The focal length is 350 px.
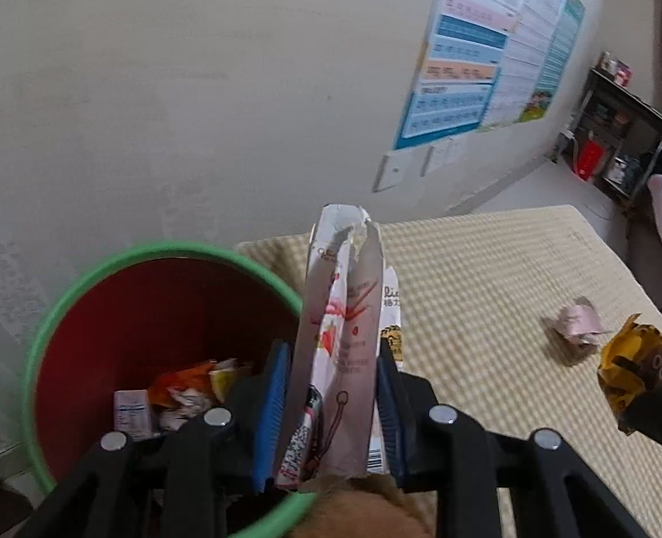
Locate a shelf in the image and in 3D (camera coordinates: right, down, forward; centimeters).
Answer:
(612, 134), at (193.4, -91.2, 169.8)

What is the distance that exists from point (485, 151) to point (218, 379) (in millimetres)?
1059

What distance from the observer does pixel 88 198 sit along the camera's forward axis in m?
0.31

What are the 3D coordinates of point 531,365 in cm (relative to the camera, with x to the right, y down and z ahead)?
(19.6, 9.5, 29.5)

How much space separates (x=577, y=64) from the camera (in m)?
1.22

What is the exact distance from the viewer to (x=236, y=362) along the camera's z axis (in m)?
0.34

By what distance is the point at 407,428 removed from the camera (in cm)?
7.4

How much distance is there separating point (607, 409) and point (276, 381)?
37.7 centimetres

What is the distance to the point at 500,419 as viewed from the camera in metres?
0.25

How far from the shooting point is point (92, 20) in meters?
0.19

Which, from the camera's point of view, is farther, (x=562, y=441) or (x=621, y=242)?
(x=621, y=242)

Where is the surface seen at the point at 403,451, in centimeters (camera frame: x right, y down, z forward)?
(1.6, 4.0, 6.9)

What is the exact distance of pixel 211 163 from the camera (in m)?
0.40

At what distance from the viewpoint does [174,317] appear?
31.7 cm

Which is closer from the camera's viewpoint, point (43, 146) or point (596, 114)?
point (43, 146)

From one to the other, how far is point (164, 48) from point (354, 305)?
31.4 cm

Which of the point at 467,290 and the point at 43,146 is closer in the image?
the point at 43,146

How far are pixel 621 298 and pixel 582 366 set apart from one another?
19.8 centimetres
